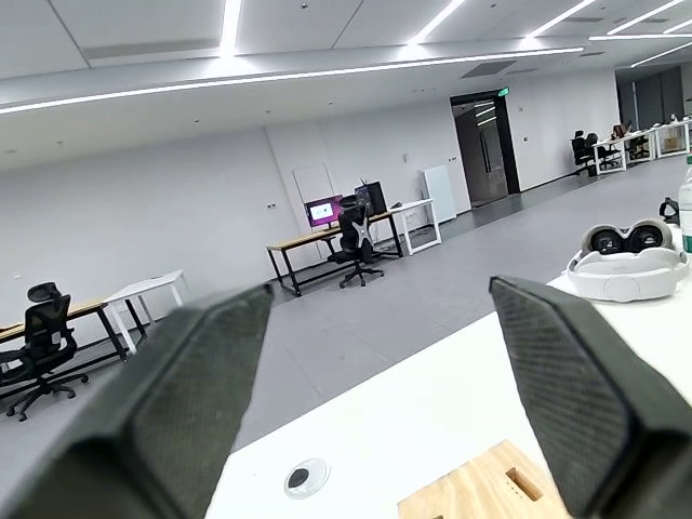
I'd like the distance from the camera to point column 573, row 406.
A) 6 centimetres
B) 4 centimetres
A
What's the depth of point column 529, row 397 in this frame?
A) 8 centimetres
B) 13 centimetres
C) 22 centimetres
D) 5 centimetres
A
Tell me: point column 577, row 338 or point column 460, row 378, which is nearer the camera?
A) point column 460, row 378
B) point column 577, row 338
B
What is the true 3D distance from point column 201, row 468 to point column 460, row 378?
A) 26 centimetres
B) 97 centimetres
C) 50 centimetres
C
